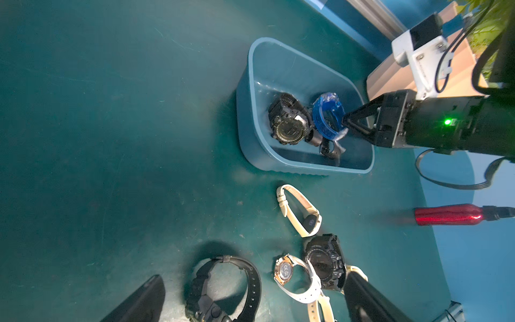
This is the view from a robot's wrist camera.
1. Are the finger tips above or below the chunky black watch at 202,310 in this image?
above
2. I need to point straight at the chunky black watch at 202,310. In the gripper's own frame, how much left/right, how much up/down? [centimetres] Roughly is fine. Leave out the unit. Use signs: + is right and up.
(-4, -8)
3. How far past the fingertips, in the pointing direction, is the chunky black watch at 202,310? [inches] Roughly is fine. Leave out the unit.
1
